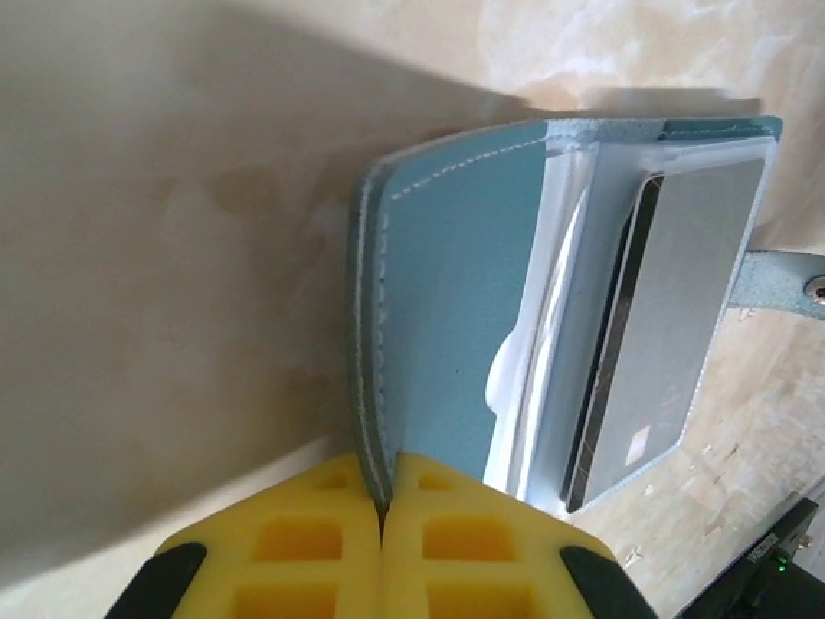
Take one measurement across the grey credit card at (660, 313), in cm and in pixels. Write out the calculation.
True span ≈ 8.4 cm
Endpoints: (608, 489), (704, 169)
Apparent span = √((704 - 608)² + (489 - 169)²) = 334 px
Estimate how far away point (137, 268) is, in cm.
7.3
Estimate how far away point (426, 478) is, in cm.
8.1
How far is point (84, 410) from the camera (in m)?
0.075
